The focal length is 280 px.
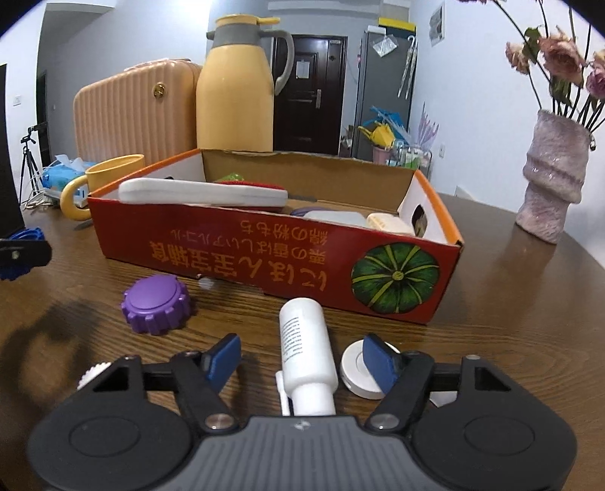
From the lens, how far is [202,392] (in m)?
0.068

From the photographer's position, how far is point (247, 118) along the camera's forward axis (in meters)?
0.401

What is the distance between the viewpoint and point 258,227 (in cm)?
18.1

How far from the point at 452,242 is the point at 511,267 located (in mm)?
204

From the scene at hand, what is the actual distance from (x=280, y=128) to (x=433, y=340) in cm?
465.1

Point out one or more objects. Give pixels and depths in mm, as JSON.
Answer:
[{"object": "white bottle", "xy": [306, 351], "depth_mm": 139}]

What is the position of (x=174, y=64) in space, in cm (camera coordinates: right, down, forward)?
(-21.8, -35.5, 34.0)

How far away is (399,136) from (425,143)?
308mm

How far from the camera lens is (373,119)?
2.469m

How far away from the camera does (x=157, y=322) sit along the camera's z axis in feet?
0.560

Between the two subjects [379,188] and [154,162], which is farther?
[154,162]

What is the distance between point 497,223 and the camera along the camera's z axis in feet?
1.374

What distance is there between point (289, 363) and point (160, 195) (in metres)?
0.131

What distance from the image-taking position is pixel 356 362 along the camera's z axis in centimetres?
15.8

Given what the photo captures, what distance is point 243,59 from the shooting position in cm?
34.9

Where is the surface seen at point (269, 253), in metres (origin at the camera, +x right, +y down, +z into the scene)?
(-0.023, -0.013, 0.191)

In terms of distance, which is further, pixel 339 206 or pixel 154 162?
pixel 154 162
